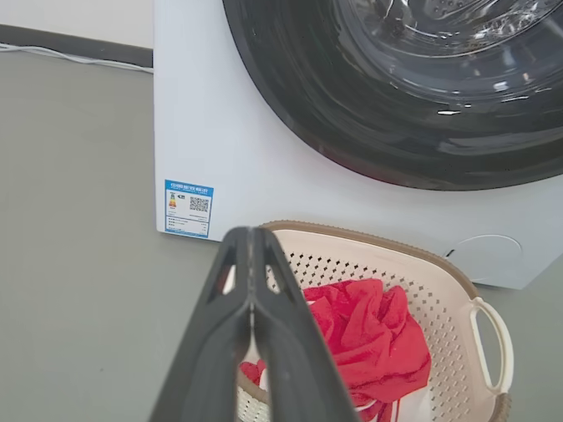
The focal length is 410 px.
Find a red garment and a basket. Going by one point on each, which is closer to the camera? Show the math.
Red garment: at (371, 330), depth ≈ 49.0 cm
Basket: at (334, 255), depth ≈ 55.8 cm
Comparison: 49.0 < 55.8
Closer to the camera: red garment
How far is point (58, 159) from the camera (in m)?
0.76
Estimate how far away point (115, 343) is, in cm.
53.1
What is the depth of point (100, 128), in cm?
85.3
